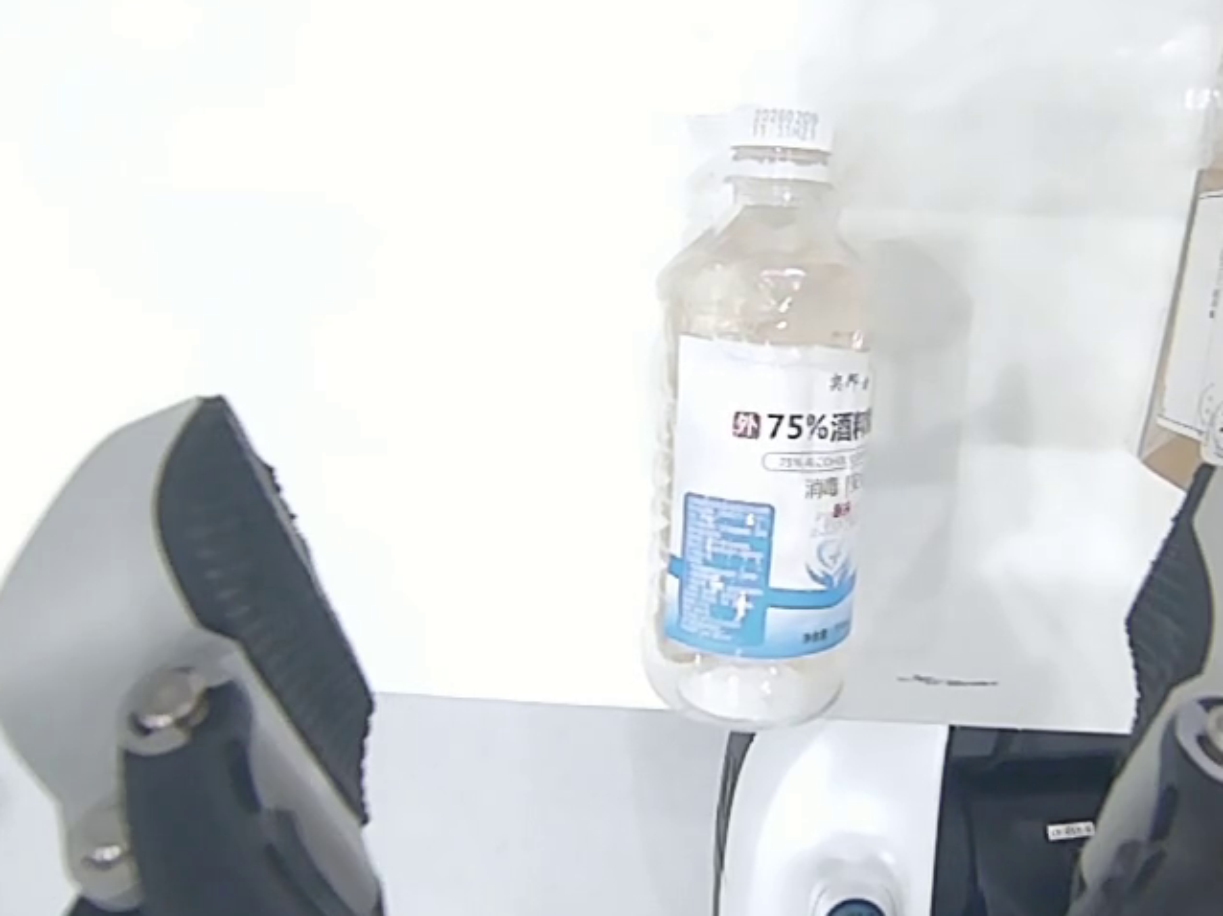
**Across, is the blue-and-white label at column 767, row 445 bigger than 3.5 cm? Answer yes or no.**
Yes.

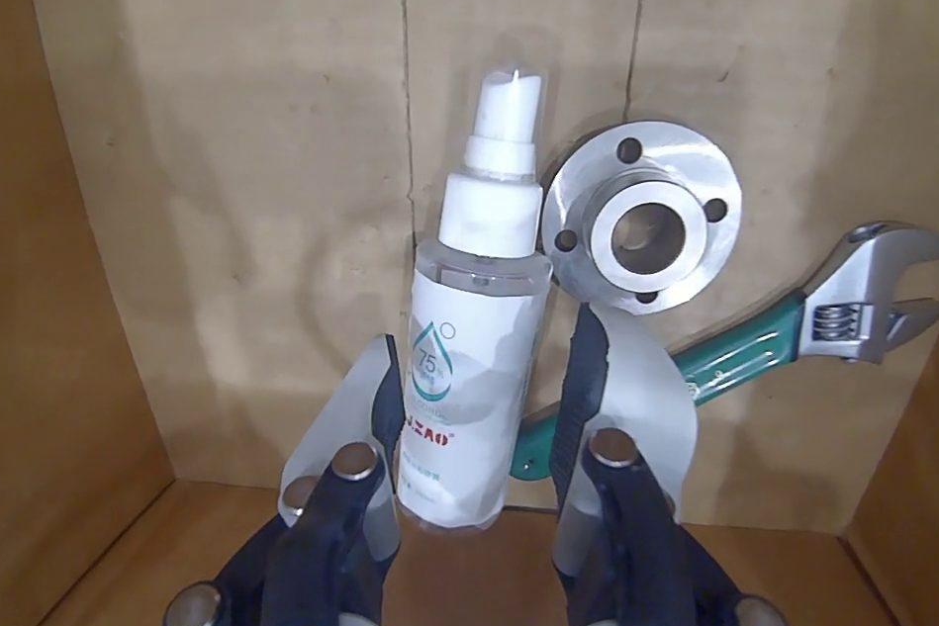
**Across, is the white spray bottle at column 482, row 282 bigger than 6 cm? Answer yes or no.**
No.

